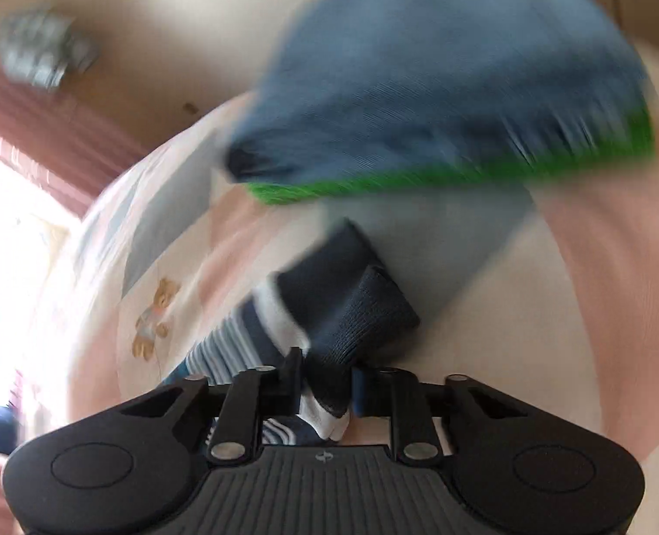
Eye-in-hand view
**Question:** distance camera pixel x=408, y=282
Give it in millimeters.
**Answer:** 151 mm.

**Question:** What's the camera depth reading for pixel x=512, y=463, in millimeters?
**Answer:** 47 mm.

**Question:** What is the direct line distance between pixel x=197, y=300 and pixel x=408, y=282, in millimeters?
**Answer:** 157 mm.

**Question:** Looking at this photo, is pixel x=197, y=300 farther from the camera than pixel x=413, y=497?
**Answer:** Yep.

**Question:** If you measured from the camera, would pixel x=283, y=16 or pixel x=197, y=44 be closer?
**Answer:** Pixel x=283, y=16.

**Question:** Compute the depth of pixel x=197, y=218 in camera coordinates. Give it in millimeters.
**Answer:** 278 mm.

